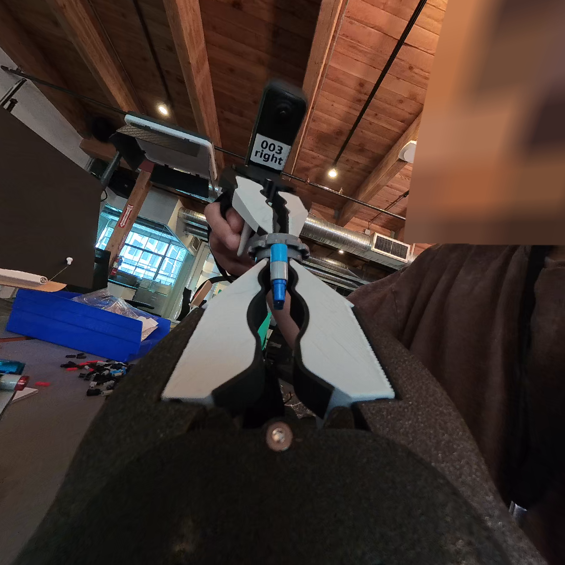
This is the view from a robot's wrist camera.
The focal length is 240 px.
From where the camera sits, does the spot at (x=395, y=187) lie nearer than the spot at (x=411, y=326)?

No.

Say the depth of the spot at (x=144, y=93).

132.0 in.

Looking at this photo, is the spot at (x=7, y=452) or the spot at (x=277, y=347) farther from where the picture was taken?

The spot at (x=277, y=347).

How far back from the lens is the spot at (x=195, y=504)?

1.7 in.

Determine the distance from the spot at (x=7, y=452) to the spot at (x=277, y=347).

133.1 in.

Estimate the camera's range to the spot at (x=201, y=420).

2.4 in.

